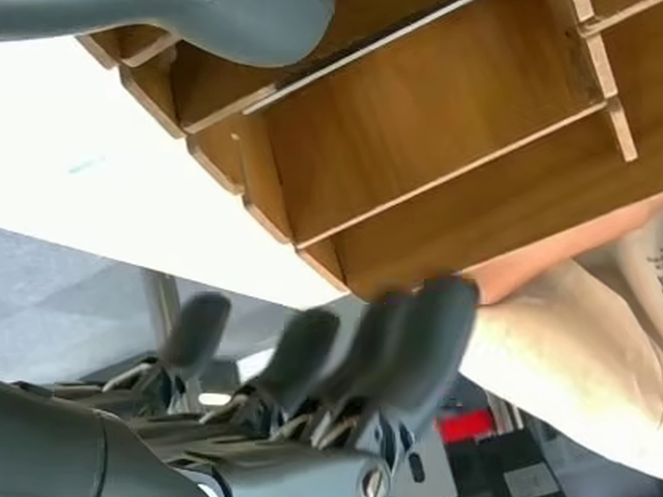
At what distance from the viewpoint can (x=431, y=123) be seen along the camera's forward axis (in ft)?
0.667

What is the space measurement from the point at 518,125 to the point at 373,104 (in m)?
0.045

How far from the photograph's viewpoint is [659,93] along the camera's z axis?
204 mm

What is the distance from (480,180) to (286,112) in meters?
0.067

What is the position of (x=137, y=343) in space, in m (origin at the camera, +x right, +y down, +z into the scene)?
(-0.843, 0.414, 2.955)

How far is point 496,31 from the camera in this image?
20.1 centimetres

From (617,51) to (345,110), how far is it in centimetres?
8.4

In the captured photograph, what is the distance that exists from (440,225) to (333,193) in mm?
38

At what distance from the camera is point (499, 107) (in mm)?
195

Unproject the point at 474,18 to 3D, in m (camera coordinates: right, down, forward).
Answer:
(0.041, -0.067, 0.204)

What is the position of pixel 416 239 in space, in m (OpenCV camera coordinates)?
(0.028, -0.003, 0.228)

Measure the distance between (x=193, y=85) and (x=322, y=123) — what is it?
0.173 ft

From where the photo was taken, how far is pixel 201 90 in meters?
0.177

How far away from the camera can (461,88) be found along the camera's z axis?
7.93 inches

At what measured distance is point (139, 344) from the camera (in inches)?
117.45

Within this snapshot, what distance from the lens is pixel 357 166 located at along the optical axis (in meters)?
0.211

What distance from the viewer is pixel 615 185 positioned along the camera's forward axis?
204 mm

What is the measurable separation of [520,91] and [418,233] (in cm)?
5.7
